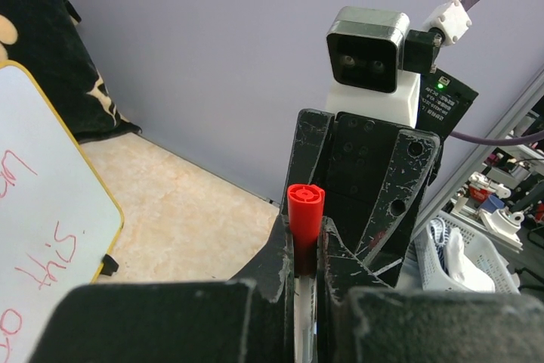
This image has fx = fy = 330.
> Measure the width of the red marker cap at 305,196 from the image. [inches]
About 0.4in.
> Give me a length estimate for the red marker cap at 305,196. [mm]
About 34mm.
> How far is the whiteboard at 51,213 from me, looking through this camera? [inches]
About 16.0in.
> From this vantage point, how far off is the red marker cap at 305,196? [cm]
About 11.3cm.
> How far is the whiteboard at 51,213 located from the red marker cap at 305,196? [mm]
About 437mm.
